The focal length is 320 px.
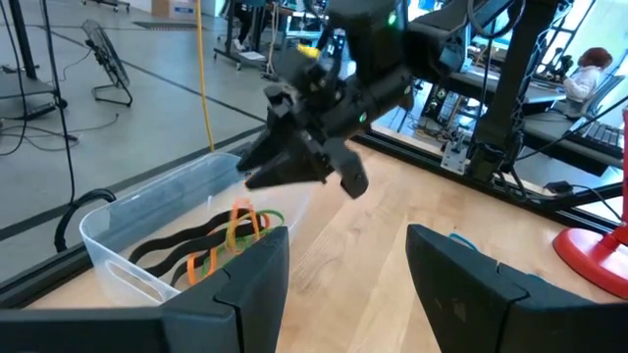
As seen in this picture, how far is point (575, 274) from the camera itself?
1.596ft

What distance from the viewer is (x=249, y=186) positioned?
0.321 meters

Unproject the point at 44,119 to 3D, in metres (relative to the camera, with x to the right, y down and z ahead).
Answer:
(-1.749, -0.388, 2.020)

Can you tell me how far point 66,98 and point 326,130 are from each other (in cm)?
278.2

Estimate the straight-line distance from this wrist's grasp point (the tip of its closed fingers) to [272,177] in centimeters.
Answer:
21.8

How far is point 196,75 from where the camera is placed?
3.389 m

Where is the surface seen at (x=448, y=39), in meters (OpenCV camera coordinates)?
(0.138, -0.146, 0.328)

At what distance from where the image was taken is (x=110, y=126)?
214.2 cm

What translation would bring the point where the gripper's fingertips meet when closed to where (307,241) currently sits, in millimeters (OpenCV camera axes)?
(-22, 63, 308)

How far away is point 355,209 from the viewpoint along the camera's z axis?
506 millimetres

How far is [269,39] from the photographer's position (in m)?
4.214

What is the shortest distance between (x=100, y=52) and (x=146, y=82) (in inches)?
21.69

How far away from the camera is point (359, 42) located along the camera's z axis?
0.286 meters

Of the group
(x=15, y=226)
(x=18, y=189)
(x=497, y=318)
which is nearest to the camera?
(x=497, y=318)

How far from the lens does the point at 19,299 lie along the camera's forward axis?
0.852 ft

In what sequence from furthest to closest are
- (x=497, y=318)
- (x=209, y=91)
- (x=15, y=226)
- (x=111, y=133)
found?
(x=209, y=91) → (x=111, y=133) → (x=15, y=226) → (x=497, y=318)

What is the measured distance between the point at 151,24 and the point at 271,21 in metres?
2.007

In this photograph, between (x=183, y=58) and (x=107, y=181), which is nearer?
(x=107, y=181)

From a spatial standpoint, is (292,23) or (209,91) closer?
(209,91)

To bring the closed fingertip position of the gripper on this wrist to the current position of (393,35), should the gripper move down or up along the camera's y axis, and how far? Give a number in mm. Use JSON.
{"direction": "up", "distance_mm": 150}

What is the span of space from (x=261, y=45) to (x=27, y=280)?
14.454ft

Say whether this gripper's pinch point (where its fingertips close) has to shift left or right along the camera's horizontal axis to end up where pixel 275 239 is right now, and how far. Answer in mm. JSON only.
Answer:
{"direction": "left", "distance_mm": 22}

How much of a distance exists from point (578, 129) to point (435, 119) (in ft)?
8.814

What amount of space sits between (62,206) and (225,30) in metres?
4.008

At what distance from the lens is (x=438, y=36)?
12.37 inches

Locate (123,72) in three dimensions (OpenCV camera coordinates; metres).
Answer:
(-1.540, -0.856, 2.507)

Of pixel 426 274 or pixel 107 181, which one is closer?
pixel 426 274
